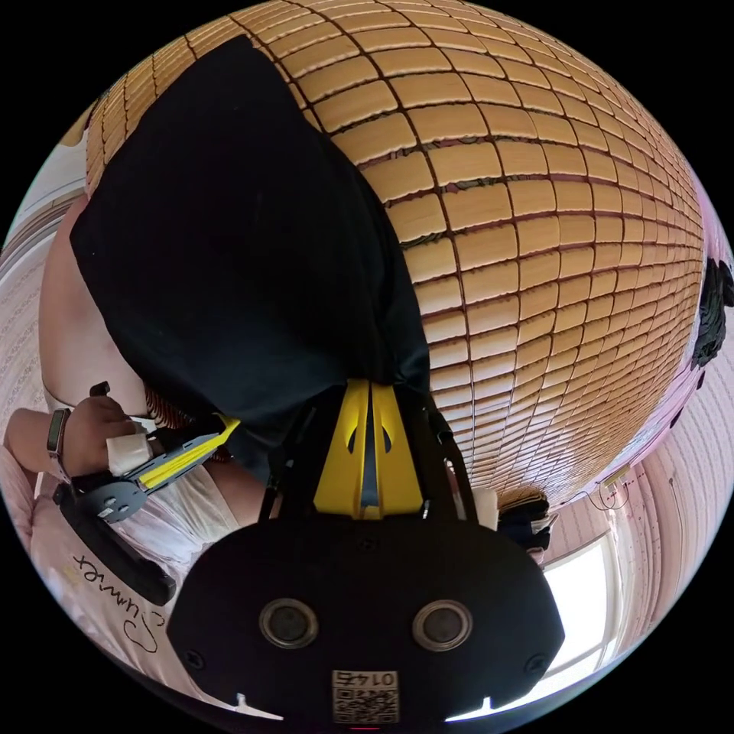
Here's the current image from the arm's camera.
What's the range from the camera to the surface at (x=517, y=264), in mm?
120 mm.

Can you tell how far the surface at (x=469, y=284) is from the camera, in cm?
13.2 cm.

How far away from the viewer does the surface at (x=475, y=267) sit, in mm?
123 mm.

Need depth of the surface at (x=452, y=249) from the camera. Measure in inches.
4.6 in.

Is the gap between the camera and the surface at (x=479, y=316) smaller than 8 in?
Yes.

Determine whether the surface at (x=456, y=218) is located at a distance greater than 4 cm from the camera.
Yes.

